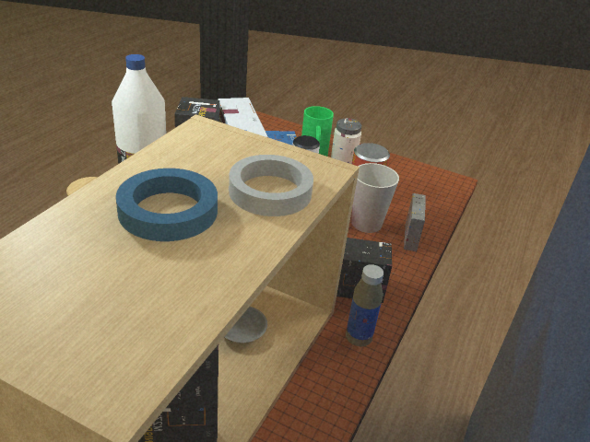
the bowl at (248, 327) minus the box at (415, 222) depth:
-0.179 m.
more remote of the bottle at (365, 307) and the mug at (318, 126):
The mug.
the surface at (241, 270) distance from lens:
0.604 m.
